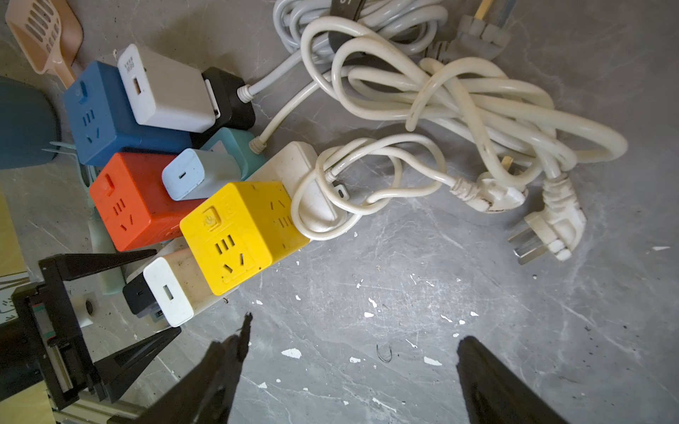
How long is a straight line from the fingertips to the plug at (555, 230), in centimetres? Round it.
15
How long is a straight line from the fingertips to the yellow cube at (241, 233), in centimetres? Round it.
10
